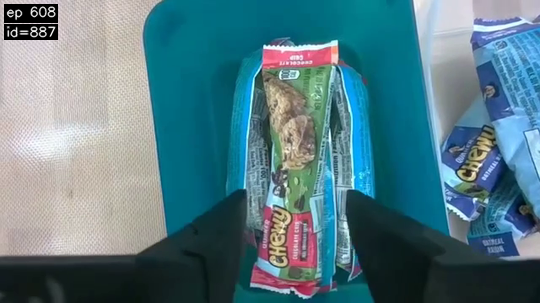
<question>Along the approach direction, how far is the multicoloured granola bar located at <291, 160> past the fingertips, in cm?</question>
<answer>Approximately 4.2 cm</answer>
